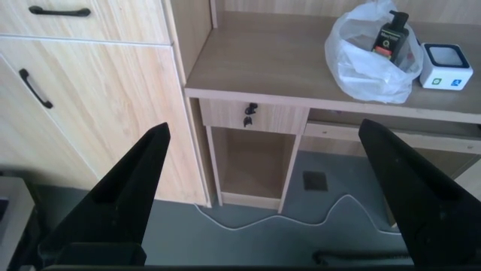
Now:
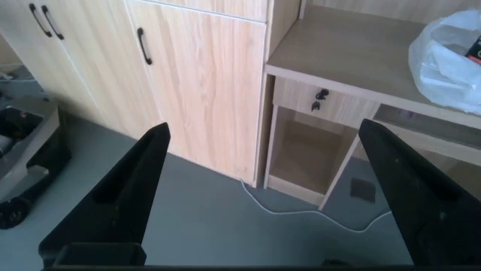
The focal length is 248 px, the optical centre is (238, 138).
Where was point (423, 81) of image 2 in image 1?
[343, 80]
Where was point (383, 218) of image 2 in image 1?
[339, 204]
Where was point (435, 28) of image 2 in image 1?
[342, 24]
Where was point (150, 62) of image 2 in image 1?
[50, 106]
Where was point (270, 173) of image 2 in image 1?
[222, 190]
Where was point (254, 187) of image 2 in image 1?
[209, 207]
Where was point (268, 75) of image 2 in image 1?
[191, 98]
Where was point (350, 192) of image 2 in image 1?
[304, 186]
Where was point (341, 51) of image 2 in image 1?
[261, 58]
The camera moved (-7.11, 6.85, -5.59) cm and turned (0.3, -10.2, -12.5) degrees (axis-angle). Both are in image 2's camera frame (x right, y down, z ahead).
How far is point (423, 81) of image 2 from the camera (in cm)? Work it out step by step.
Same point in image 1: (343, 80)
Lens distortion: small
Corrected for the turn = (343, 80) rotated by (-0.3, 10.2, 12.5) degrees = (411, 107)
Parallax in y = 107 - 81 = 26 px
Pixels from centre = 107 - 138 = -31 px
Depth = (focal length · move down - pixels from centre · move ahead) / parallax = (248 · 6.85 - (-31) · (-5.59)) / 26 = (1698.8 - 173.29) / 26 = 1525.51 / 26 = 58.7 cm
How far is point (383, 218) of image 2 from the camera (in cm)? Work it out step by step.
Same point in image 1: (339, 204)
Lens distortion: small
Corrected for the turn = (339, 204) rotated by (-0.3, 10.2, 12.5) degrees = (376, 239)
Parallax in y = 239 - 218 = 21 px
Pixels from centre = 239 - 138 = 101 px
Depth = (focal length · move down - pixels from centre · move ahead) / parallax = (248 · 6.85 - 101 · (-5.59)) / 21 = (1698.8 - (-564.59)) / 21 = 2263.39 / 21 = 107.8 cm
